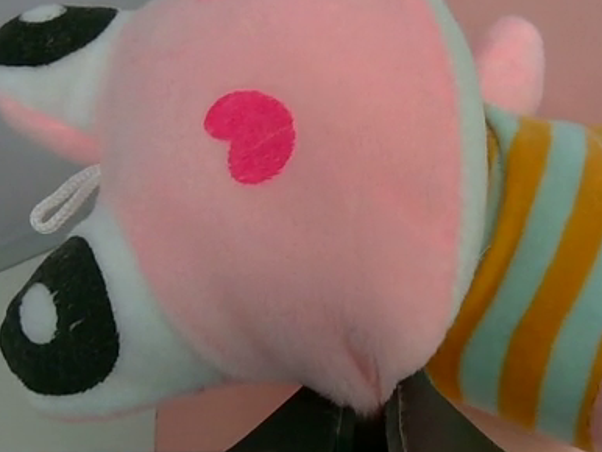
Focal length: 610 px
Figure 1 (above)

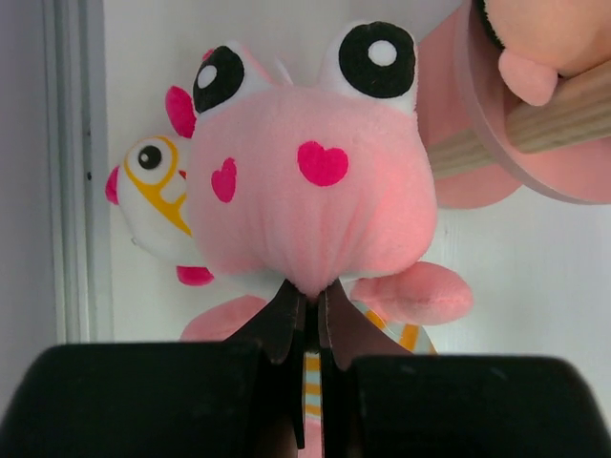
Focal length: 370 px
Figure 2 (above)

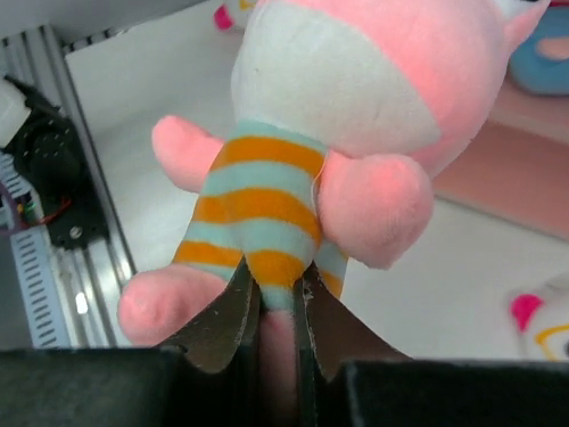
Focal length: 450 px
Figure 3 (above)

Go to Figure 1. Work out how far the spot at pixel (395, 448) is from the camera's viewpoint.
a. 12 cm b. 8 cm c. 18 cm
b
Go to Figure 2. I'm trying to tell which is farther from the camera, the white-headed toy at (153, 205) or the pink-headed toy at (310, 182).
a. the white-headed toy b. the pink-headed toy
a
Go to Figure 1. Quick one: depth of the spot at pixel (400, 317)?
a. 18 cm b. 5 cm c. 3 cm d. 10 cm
d
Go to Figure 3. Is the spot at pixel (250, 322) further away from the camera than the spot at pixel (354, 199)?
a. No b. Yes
a
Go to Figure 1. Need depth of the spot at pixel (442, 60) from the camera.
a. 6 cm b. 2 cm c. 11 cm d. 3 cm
c
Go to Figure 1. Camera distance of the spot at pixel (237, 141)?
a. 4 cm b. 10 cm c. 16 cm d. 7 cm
b
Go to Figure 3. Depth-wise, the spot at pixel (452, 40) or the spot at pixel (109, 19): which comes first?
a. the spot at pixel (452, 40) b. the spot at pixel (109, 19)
a
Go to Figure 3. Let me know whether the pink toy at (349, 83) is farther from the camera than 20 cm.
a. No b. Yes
a
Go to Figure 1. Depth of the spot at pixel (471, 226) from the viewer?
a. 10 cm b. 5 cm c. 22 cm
a
